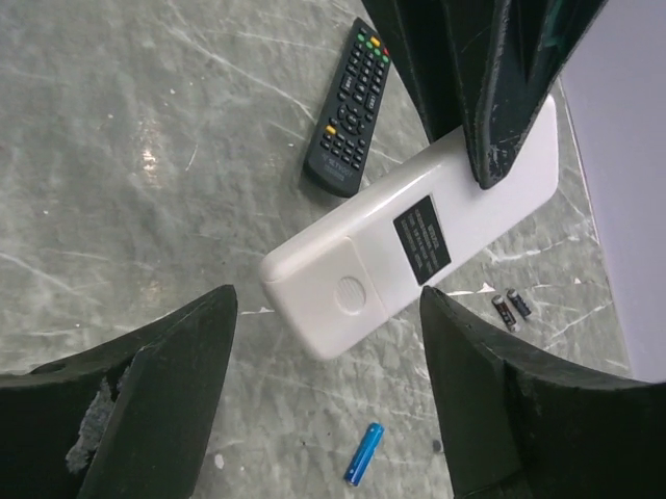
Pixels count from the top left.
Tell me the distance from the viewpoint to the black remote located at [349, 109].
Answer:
329mm
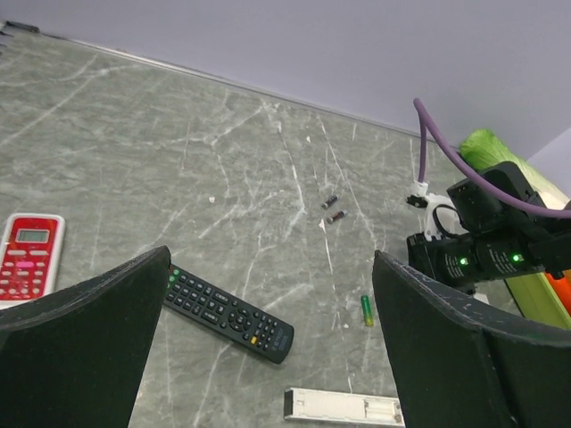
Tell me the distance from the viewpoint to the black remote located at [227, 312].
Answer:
402mm
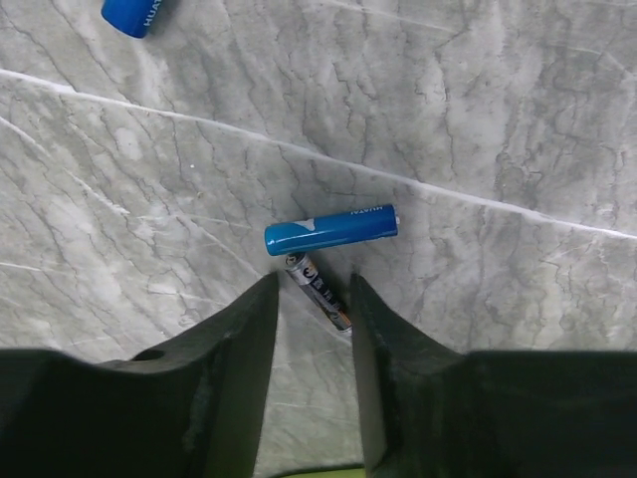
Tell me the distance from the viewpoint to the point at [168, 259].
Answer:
145mm
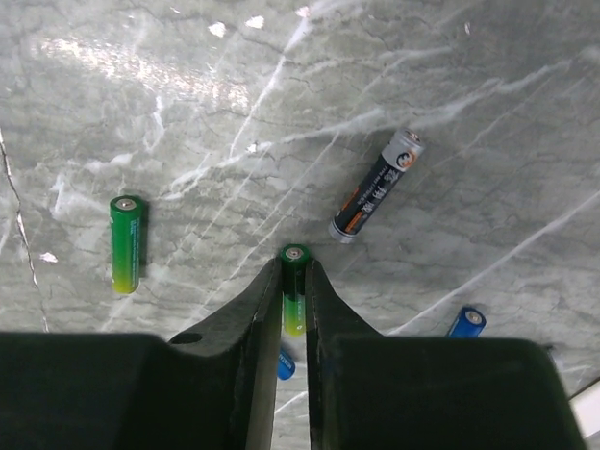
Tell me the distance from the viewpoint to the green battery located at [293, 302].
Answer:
152mm
